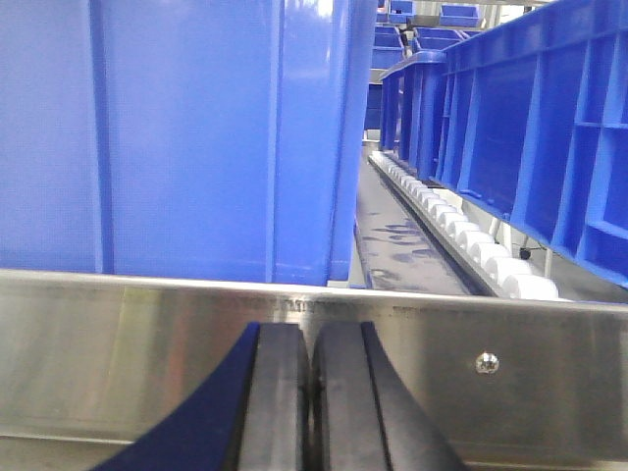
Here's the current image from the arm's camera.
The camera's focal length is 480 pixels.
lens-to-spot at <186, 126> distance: 194 mm.
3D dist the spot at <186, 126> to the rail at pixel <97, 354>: 105 mm.
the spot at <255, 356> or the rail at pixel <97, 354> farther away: The rail at pixel <97, 354>.
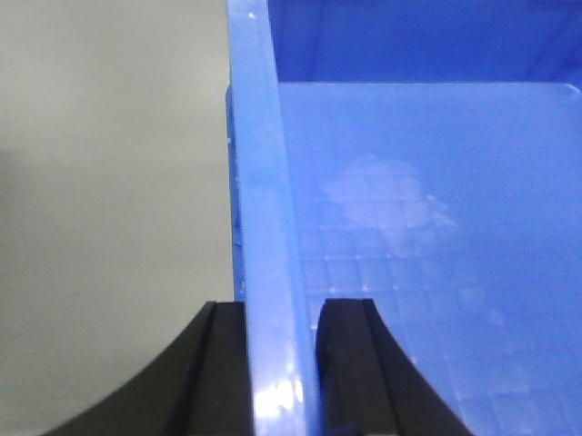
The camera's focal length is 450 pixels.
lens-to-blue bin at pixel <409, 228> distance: 313 mm.
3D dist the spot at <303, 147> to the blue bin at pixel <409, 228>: 98 mm.
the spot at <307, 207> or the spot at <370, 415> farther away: The spot at <307, 207>.
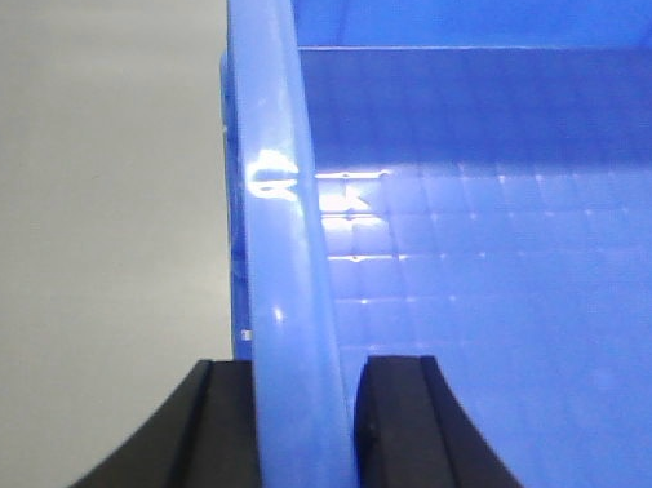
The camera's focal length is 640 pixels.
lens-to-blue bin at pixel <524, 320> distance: 294 mm.
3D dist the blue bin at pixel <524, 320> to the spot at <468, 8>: 175 mm.
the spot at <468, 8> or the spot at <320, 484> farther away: The spot at <468, 8>.
